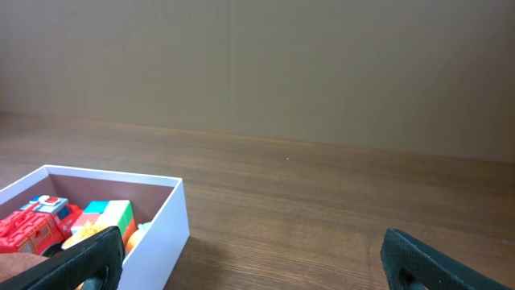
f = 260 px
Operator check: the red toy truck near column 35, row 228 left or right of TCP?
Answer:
The red toy truck near column 35, row 228 lies to the gripper's left.
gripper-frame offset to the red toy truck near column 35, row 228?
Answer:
Using the gripper's own axes, the move from the fingertips to the red toy truck near column 35, row 228 is 22.9 cm to the left, 12.0 cm down and 13.4 cm forward.
